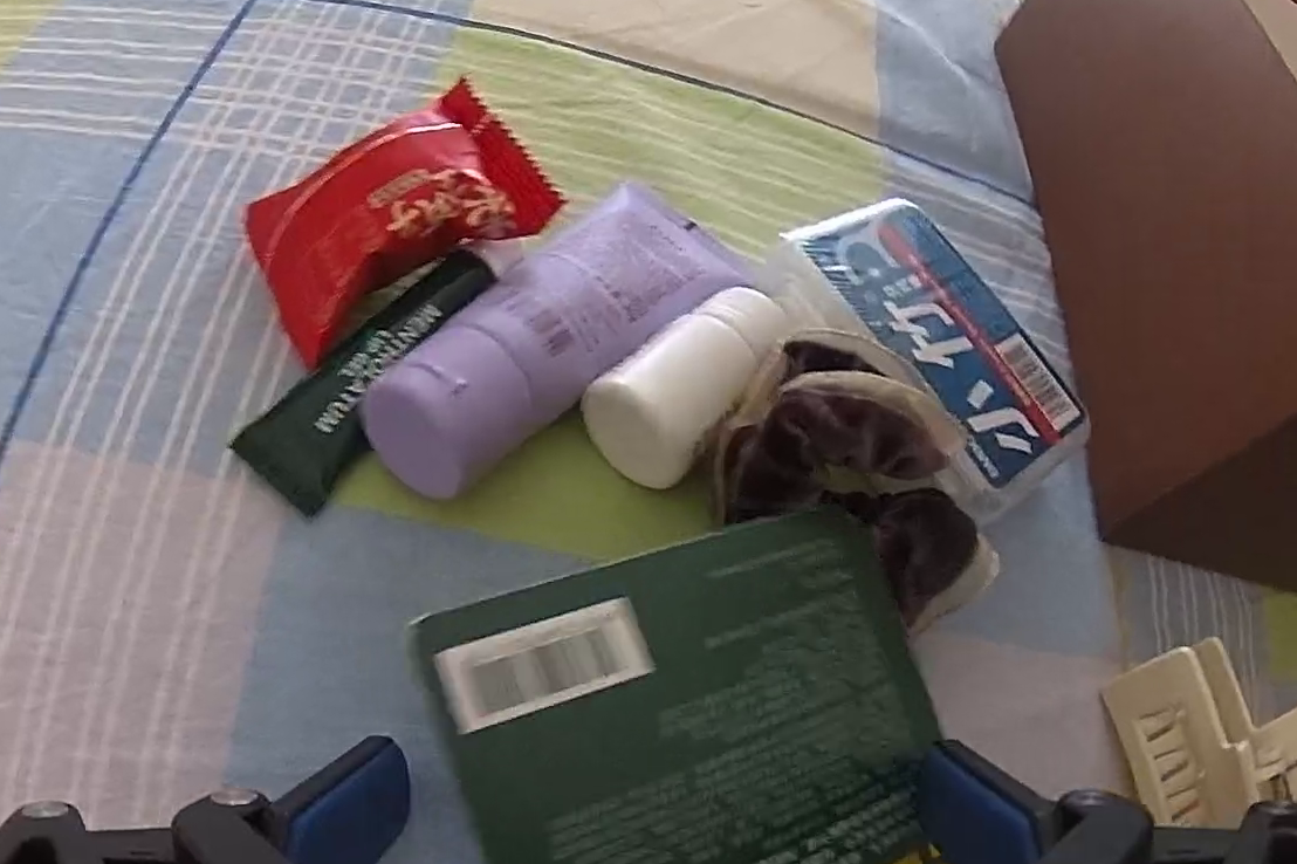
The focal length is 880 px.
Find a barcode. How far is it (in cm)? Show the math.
Pixel: (519, 672)
Edges: (446, 694), (640, 634)
Size in the image = sqrt((640 - 446)**2 + (694 - 634)**2) = 203 px
True size ~ 3.4 cm
Depth = focal length * true size / size in the image = 880 * 3.4 / 203 = 14.7 cm
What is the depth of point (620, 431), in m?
0.184
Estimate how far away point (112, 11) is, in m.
0.206
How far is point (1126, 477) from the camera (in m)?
0.225
